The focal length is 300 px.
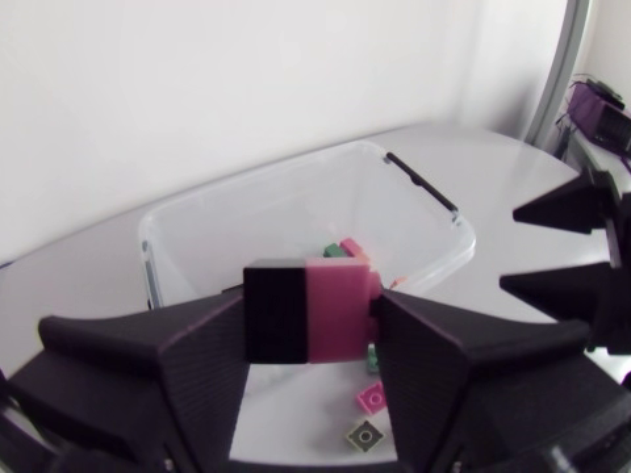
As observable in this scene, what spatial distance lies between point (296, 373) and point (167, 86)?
0.473m

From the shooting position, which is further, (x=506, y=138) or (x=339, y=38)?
(x=506, y=138)

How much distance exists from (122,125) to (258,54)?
267 mm

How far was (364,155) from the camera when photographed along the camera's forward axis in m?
0.348

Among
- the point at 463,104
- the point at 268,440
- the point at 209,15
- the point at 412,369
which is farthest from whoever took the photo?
the point at 463,104

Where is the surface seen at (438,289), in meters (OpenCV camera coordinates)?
(0.182, 0.081, 0.414)

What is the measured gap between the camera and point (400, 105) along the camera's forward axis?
0.683m

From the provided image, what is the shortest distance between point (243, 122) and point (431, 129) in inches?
19.74

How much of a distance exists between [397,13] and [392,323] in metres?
0.654

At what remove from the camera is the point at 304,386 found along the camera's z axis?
12.86 inches

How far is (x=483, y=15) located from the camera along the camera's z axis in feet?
1.849

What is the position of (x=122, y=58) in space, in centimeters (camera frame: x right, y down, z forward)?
(-30.1, -26.9, 32.9)

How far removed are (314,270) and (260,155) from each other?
1.810ft

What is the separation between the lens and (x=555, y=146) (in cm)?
107.6

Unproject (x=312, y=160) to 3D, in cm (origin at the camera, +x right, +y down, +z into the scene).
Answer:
(-0.4, -8.4, 32.4)

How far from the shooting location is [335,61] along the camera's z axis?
0.518 meters

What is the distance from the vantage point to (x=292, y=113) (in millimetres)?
565

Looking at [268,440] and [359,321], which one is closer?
[359,321]

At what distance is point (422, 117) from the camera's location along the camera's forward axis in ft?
2.464

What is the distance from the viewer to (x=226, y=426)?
7.2 centimetres

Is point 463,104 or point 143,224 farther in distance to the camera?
point 463,104

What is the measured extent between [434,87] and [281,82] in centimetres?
44.6

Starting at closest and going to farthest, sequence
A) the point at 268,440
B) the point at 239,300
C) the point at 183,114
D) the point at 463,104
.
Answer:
the point at 239,300 < the point at 268,440 < the point at 183,114 < the point at 463,104
